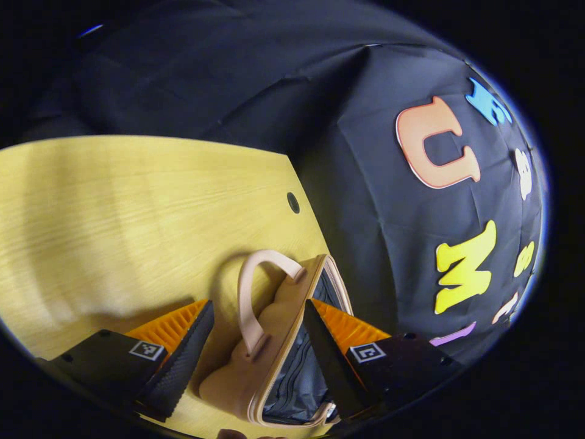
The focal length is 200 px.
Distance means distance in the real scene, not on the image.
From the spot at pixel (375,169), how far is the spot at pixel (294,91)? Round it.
0.31 m
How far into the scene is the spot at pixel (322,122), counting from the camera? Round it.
0.44 m
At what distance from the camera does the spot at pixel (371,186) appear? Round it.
0.46 m
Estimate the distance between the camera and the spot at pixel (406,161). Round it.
0.42 m
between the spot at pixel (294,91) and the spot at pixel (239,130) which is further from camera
the spot at pixel (239,130)
